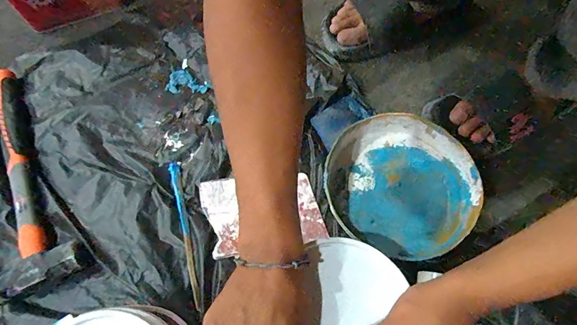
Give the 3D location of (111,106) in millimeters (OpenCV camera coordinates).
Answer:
(-285, -89, 541)

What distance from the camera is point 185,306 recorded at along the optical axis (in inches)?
16.37

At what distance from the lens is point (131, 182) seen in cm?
48.7

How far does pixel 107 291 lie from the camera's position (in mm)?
427

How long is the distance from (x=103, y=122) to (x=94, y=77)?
0.09 m

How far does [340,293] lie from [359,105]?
30.7 cm

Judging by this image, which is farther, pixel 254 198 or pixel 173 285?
pixel 173 285

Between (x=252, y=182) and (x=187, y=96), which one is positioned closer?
(x=252, y=182)

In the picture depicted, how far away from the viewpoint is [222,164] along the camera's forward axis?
490mm

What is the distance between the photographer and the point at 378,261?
324 mm

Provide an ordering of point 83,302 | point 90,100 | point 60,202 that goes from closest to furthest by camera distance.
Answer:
point 83,302 → point 60,202 → point 90,100

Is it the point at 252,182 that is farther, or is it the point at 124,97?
the point at 124,97

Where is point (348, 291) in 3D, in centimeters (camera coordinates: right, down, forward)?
(5.7, 12.2, 31.8)

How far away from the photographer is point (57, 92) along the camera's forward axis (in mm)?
541

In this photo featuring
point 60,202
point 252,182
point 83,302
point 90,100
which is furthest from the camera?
point 90,100

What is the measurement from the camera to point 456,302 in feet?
0.93

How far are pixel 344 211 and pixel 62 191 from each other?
1.311 feet

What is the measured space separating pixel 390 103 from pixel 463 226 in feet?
0.75

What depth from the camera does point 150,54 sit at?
0.57 meters

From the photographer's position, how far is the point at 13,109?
510 millimetres

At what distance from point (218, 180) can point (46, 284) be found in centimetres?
24.4

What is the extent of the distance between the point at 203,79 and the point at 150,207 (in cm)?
22.8

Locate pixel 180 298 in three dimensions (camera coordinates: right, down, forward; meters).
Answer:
(-0.136, 0.170, 0.422)
